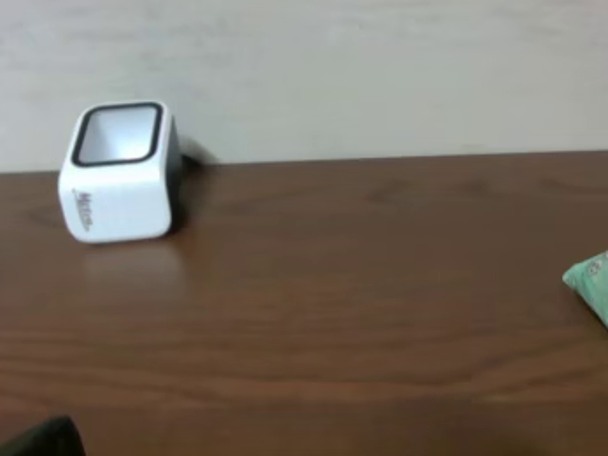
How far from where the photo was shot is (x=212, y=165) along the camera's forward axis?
0.636m

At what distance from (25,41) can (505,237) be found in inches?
19.82

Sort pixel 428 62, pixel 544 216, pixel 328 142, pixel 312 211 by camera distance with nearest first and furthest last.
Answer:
pixel 544 216
pixel 312 211
pixel 428 62
pixel 328 142

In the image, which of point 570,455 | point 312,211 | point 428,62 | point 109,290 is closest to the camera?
point 570,455

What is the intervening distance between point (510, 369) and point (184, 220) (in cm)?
32.0

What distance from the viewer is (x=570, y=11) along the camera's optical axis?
0.521m

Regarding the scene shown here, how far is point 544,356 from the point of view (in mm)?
331

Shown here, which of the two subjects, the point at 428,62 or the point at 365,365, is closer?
the point at 365,365

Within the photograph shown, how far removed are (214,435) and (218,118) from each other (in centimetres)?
38.3

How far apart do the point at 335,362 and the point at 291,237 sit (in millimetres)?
159

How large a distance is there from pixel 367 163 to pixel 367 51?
0.375 feet

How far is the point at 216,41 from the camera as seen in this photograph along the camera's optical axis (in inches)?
22.61

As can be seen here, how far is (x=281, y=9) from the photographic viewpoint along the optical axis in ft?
1.814

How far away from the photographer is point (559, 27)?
52.9 centimetres

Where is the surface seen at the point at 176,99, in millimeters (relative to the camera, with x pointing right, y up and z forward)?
(-131, 133, 608)

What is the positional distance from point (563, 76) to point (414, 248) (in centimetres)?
25.8

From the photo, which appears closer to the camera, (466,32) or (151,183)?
(151,183)

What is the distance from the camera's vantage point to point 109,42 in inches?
23.15

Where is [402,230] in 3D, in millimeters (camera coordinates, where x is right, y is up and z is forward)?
(84, -2, 478)

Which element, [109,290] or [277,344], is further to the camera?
[109,290]

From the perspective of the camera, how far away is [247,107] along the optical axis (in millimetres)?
603

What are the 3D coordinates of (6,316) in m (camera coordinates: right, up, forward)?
(-0.213, -0.064, 0.425)

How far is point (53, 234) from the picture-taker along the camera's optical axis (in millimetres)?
531
